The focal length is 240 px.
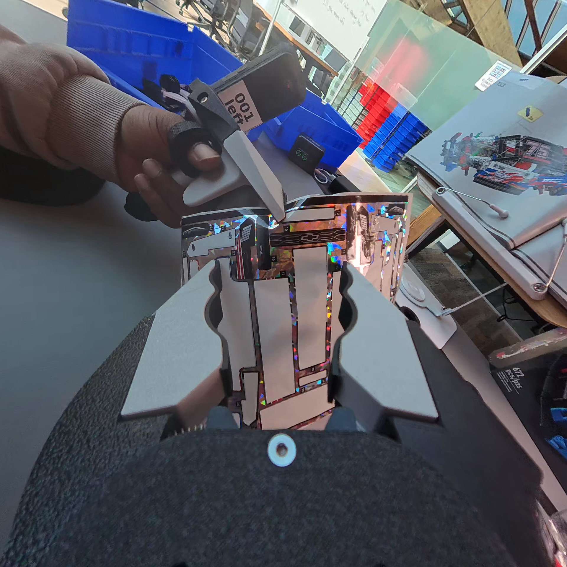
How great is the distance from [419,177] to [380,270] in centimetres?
35.7

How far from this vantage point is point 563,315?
30.8 centimetres

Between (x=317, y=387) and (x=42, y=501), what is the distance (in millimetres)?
132

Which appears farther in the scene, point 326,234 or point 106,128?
point 106,128

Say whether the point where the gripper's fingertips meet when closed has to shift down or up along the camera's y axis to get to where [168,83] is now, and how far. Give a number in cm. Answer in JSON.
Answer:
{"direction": "up", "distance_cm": 35.7}

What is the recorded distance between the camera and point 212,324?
98mm

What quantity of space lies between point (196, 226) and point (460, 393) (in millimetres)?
145

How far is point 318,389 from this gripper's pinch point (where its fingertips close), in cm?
8.7

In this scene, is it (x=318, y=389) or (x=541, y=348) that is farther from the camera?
(x=541, y=348)

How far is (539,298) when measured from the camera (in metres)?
0.316

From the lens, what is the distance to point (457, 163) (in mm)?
387

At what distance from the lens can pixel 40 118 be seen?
0.185 metres

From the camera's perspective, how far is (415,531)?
0.040 metres

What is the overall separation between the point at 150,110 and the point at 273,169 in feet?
1.155

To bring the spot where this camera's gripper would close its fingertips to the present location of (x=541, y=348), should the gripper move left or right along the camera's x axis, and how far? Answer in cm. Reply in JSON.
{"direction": "right", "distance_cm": 45.5}

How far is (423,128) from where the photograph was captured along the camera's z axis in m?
4.202

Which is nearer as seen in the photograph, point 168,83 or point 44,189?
point 44,189

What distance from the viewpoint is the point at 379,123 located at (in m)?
4.574

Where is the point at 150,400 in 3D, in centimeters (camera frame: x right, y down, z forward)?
(-3.5, 3.1, 6.2)

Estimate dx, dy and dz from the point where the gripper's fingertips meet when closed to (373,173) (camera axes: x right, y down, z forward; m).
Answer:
(1.183, -1.438, 2.988)

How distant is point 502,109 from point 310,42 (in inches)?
156.15

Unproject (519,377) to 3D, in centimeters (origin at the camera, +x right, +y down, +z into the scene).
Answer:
(42.2, 16.8, 42.5)

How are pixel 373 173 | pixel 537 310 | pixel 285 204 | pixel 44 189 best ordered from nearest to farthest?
pixel 285 204
pixel 44 189
pixel 537 310
pixel 373 173

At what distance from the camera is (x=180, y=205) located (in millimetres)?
198

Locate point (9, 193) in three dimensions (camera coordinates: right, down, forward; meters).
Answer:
(-0.234, -0.076, 0.203)

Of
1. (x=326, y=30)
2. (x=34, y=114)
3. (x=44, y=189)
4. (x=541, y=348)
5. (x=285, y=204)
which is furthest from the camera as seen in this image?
(x=326, y=30)

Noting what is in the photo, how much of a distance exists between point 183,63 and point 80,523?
674 mm
